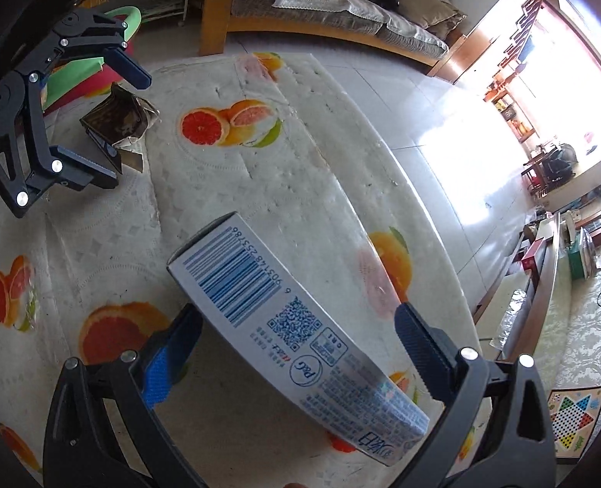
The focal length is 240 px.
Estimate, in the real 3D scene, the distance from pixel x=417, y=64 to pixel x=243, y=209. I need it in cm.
233.4 cm

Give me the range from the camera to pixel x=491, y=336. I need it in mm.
517 mm

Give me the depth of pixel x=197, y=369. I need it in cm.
10.9 cm

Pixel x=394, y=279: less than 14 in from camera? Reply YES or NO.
YES

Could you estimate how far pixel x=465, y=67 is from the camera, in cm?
144.0 cm

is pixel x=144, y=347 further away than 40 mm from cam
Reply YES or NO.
YES

